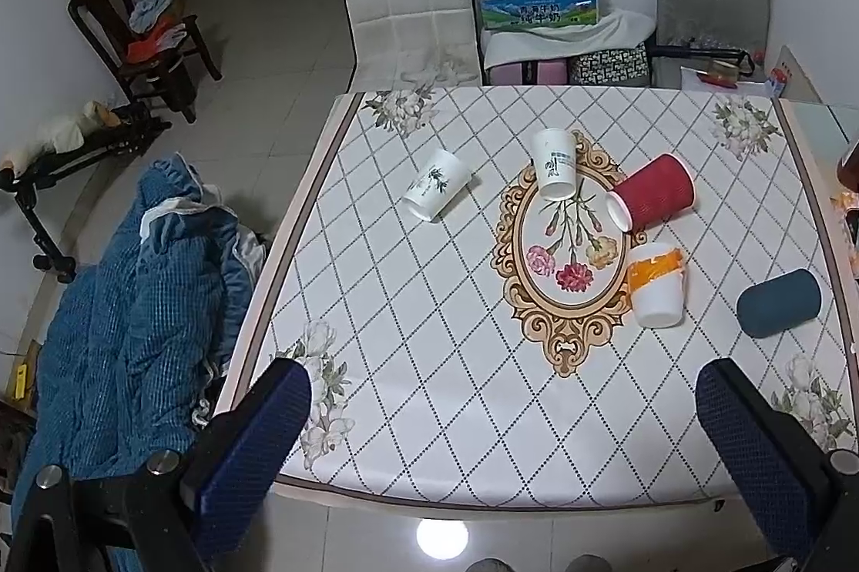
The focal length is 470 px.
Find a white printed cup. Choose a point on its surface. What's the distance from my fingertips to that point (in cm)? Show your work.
Where the fingertips would meet: at (500, 344), depth: about 13.1 cm
White printed cup: at (553, 164), depth: about 65.1 cm
Forward = object depth - fingertip depth = 65.1 - 13.1 = 52.0 cm
Right of the fingertips: about 7.3 cm
Down from the fingertips: about -11.5 cm
Total distance = sqrt(forward^2 + right^2 + down^2) = sqrt(52.0^2 + 7.3^2 + (-11.5)^2) = 53.8 cm
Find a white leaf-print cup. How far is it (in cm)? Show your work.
Pixel: (440, 185)
Edge pixels: (414, 214), (459, 158)
Size in the image = sqrt((459 - 414)^2 + (214 - 158)^2) = 72 px
True size: about 10.0 cm
Distance from the camera = focal length * true size / size in the image = 470 * 10.0 / 72 = 65.3 cm
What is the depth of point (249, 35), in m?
2.533
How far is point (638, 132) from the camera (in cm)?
75.8
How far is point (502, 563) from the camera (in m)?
0.907
